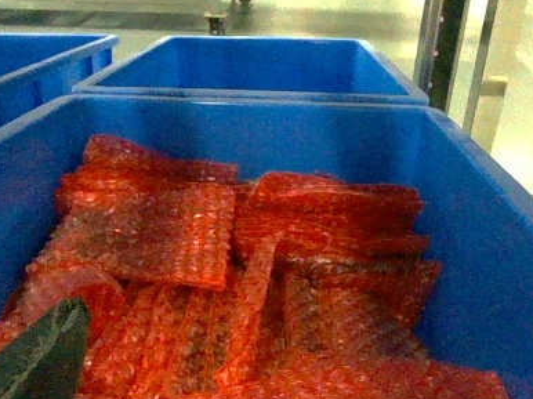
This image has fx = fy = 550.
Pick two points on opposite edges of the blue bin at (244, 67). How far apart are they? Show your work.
Physical size: about 34.5 cm
Opposite edges: (115, 64), (401, 72)
Apparent size = sqrt((401 - 115)^2 + (72 - 64)^2) = 286 px
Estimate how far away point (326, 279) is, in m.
0.404
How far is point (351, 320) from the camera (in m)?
0.364
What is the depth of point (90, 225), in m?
0.418
